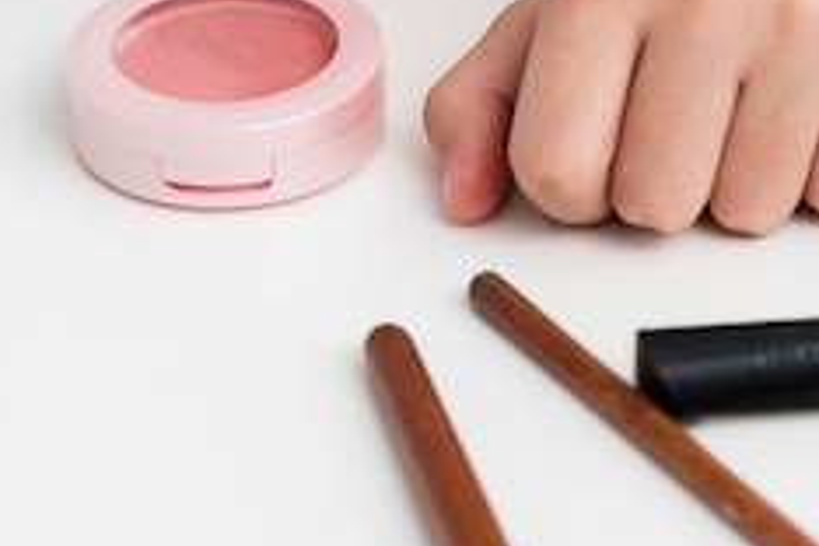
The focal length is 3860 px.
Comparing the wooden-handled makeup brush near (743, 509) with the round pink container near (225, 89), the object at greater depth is the round pink container.
